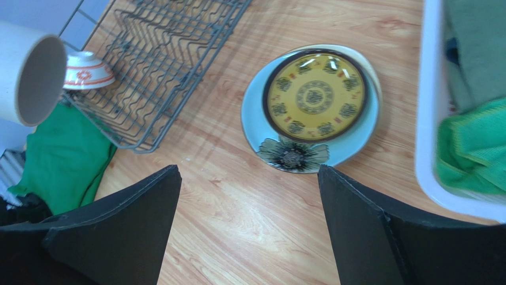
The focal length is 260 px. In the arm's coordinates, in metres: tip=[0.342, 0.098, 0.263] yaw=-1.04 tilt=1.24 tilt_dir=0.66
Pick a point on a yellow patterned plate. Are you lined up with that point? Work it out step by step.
Yellow patterned plate: pixel (315, 90)
Spot straight below the gripper: (310, 205)
Offset right in the picture ≈ 0.024 m
Offset up in the picture ≈ 0.166 m
Picture right, in the arm's axes = (cos(yaw), sin(yaw)) = (cos(-1.04), sin(-1.04)) = (0.506, -0.862)
Picture up, in the arm's axes = (-sin(yaw), cos(yaw)) = (0.862, 0.506)
Move = offset right · picture right + offset up · picture up = 0.024 · (0.506, -0.862) + 0.166 · (0.862, 0.506) = (0.155, 0.063) m
Goal = tip + move = (0.342, 0.098) + (0.155, 0.063) = (0.497, 0.161) m
Length of the move = √(0.155² + 0.063²) = 0.167 m
Lined up (within 0.02 m)? 0.167 ≥ 0.02, so no
